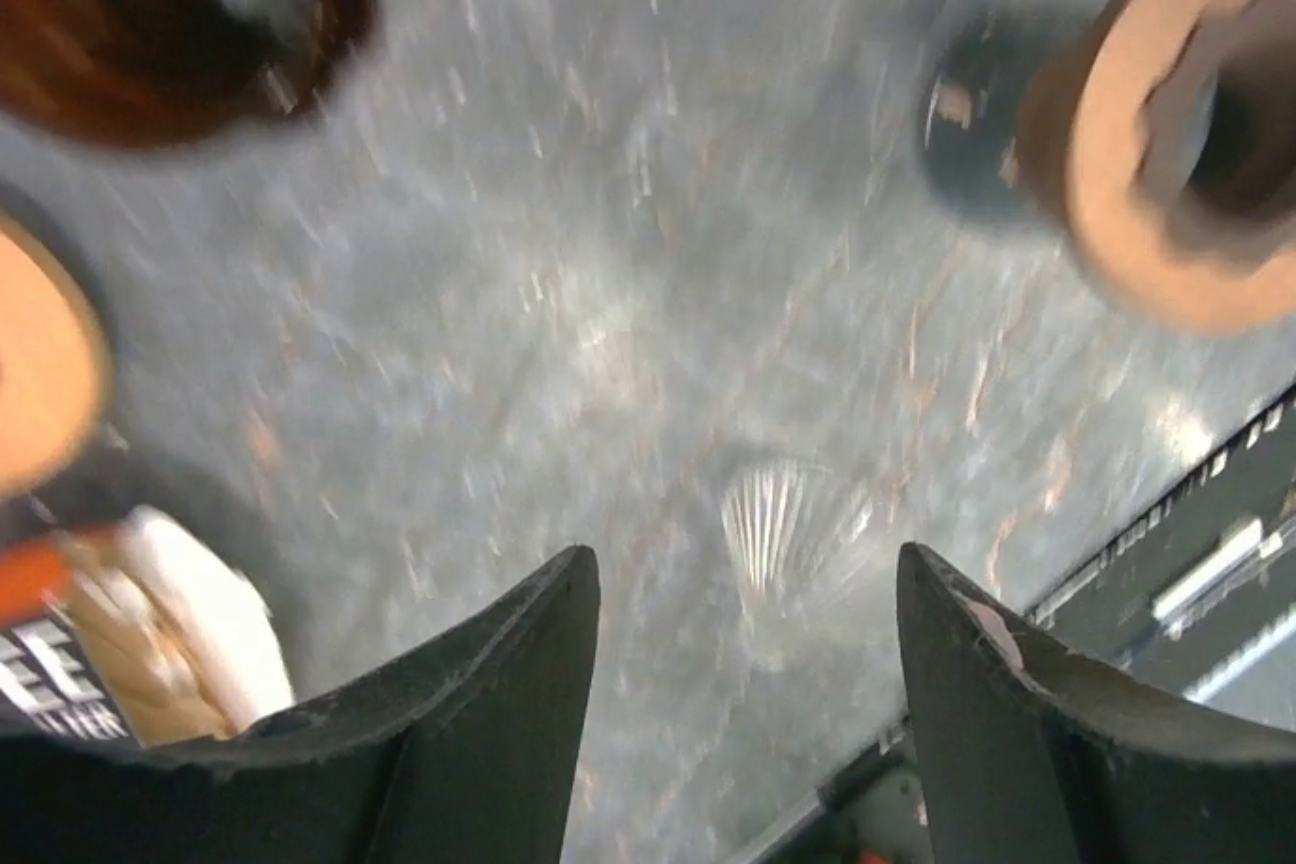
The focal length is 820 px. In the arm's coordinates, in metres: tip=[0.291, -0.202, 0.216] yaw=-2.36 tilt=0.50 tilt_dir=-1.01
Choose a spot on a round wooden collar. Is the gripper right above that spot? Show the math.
Round wooden collar: at (23, 405)
Where the gripper would land: (688, 306)
Offset right in the image ≈ -0.247 m
Offset up in the image ≈ -0.021 m
Image right, in the arm's axes = (cos(yaw), sin(yaw)) = (cos(-2.36), sin(-2.36)) = (-0.710, -0.704)
Image up, in the arm's axes = (-sin(yaw), cos(yaw)) = (0.704, -0.710)
Move = offset right · image right + offset up · image up = -0.247 · (-0.710, -0.704) + (-0.021) · (0.704, -0.710) = (0.161, 0.189) m
Target = tip + move = (0.291, -0.202) + (0.161, 0.189) = (0.452, -0.013) m
Length of the move = √(0.161² + 0.189²) = 0.248 m
Lined up (within 0.02 m)? 0.248 ≥ 0.02, so no
